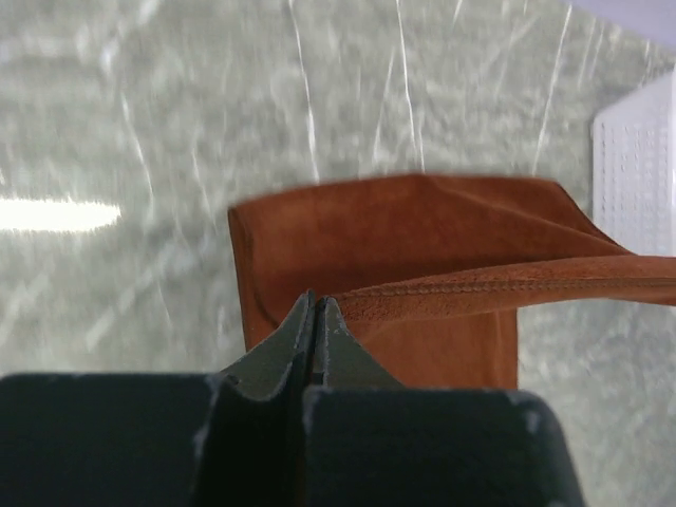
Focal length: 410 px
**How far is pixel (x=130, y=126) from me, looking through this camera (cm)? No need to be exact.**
27 centimetres

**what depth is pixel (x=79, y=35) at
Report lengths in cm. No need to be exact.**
25 centimetres

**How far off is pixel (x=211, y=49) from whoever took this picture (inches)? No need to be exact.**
11 inches

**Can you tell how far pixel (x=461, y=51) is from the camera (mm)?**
390 millimetres

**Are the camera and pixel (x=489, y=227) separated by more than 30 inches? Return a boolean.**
false

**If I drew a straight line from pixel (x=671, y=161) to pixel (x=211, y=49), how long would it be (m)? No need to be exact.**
0.42 metres

